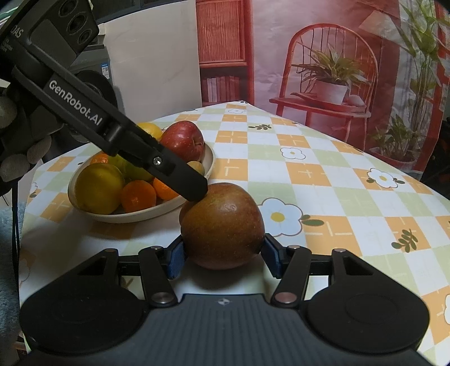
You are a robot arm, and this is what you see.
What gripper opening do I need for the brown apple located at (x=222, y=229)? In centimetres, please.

4.9 centimetres

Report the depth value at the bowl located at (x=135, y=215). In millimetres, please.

170 millimetres

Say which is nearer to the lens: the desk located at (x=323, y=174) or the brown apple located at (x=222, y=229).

the brown apple

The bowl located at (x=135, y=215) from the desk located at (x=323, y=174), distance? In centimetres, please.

23.4 centimetres

